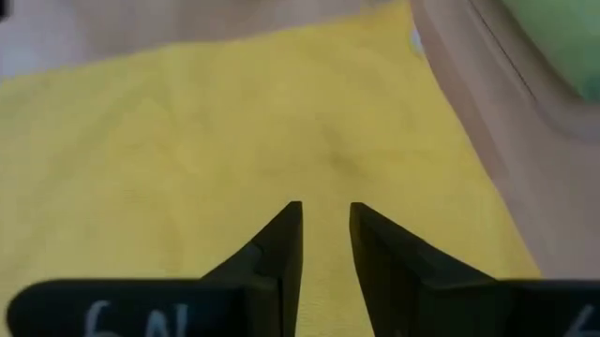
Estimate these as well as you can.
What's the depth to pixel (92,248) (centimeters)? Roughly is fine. Approx. 20 centimeters.
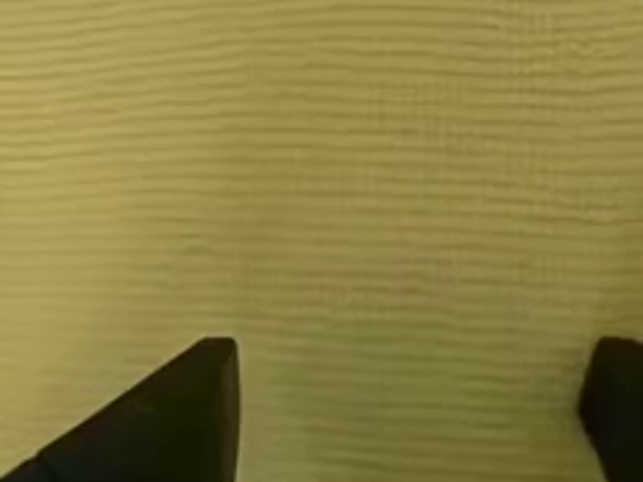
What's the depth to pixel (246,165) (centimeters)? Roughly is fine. Approx. 13 centimeters.
